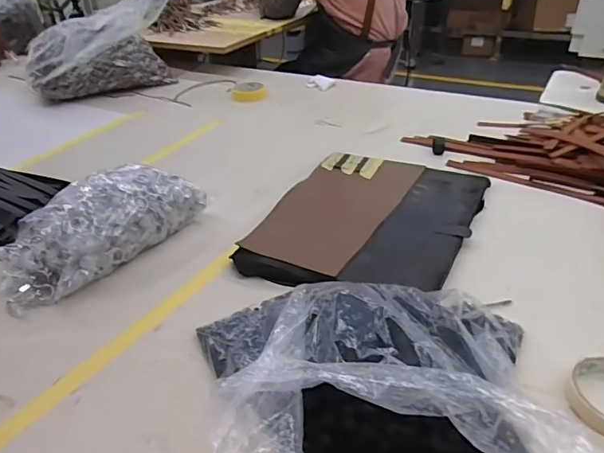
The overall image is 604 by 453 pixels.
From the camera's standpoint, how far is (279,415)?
1.214ft

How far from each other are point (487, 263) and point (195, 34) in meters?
1.178

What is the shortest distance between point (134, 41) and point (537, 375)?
1197mm

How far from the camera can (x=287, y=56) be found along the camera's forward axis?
271.5cm

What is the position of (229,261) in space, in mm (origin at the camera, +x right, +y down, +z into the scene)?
(-98, 48, 645)

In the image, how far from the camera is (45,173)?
87.7cm

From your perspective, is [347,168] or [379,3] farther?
[379,3]

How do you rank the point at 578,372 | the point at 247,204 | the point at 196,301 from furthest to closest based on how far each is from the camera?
1. the point at 247,204
2. the point at 196,301
3. the point at 578,372

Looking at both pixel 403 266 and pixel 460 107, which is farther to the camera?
pixel 460 107

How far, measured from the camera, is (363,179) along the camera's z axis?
2.719 ft

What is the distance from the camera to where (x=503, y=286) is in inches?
23.78

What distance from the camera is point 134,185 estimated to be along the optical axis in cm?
66.1

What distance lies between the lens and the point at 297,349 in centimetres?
44.0

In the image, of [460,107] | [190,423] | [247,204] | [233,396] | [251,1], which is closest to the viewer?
[233,396]

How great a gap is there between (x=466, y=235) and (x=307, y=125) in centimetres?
51.8

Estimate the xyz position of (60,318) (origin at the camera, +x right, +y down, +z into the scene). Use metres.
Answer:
(-0.302, 0.116, 0.578)

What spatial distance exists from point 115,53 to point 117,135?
360 millimetres

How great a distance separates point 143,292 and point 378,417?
36.2cm

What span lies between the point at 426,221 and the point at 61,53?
1037 millimetres

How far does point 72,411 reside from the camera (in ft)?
1.482

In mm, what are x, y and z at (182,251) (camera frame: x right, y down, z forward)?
(-174, 37, 682)

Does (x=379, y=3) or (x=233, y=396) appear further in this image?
(x=379, y=3)

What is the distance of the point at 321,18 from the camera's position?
1.726 meters
